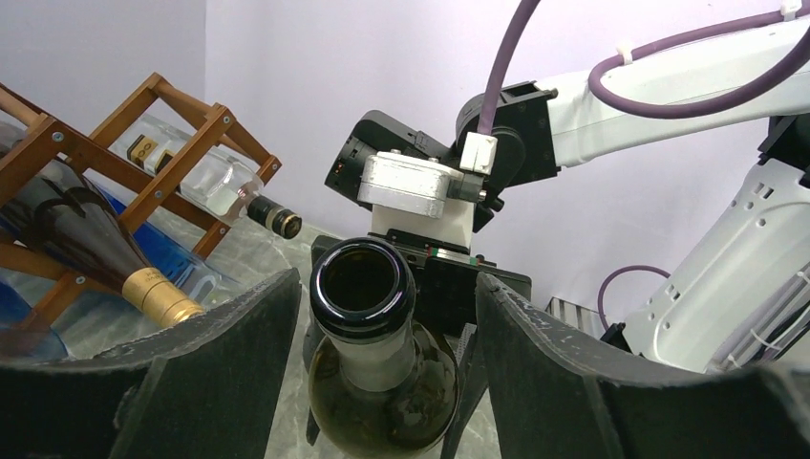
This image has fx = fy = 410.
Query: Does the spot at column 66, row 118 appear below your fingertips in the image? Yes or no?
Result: no
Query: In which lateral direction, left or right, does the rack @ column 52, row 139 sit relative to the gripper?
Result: left
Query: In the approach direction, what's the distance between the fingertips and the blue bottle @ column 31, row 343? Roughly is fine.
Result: 5 centimetres
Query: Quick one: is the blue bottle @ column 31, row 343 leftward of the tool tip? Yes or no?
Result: yes
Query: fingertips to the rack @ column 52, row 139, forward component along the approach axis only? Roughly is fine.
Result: 17 centimetres
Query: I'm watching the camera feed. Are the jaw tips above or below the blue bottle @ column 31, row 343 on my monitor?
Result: above
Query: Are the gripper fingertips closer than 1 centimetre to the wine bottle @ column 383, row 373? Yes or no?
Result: no
